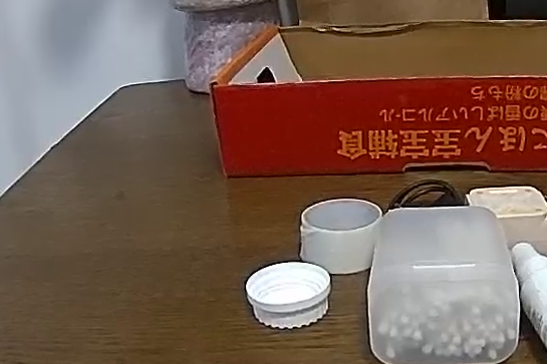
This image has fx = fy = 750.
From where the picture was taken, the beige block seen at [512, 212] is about 39.4 centimetres away.
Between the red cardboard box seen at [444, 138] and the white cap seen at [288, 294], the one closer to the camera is the white cap.
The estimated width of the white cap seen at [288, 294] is 4.2 centimetres.
